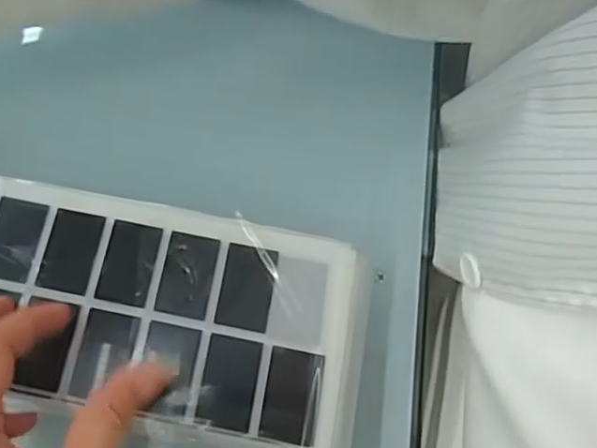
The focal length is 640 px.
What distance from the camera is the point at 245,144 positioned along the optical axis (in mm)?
391

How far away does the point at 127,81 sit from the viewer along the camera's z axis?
1.199 ft

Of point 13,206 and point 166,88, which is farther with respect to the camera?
point 166,88

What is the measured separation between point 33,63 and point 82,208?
0.351 ft

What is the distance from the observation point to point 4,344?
0.758ft

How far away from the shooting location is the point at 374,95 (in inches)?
15.05

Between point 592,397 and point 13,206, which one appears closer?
point 592,397

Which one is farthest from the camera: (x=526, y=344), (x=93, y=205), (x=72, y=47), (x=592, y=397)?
(x=72, y=47)

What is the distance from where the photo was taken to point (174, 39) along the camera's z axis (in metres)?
0.36

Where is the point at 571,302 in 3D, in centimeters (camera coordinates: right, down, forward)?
(10.2, 2.9, 25.9)

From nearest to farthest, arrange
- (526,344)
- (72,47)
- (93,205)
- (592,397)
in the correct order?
(592,397)
(526,344)
(93,205)
(72,47)

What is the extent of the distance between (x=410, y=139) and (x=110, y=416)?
0.24 meters

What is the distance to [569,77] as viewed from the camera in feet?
0.84

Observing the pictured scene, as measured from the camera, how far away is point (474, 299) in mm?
309

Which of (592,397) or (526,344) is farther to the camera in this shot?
(526,344)

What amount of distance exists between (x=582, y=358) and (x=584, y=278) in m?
0.03

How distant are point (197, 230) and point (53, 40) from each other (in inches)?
5.68

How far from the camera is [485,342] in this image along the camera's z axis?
0.30 meters

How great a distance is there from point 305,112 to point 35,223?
0.566ft

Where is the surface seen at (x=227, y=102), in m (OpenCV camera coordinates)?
(-0.044, -0.073, 0.380)

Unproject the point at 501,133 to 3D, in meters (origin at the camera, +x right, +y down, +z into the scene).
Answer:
(0.094, -0.043, 0.315)

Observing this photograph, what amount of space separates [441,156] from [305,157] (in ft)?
0.26

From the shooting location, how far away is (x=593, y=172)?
0.840 feet
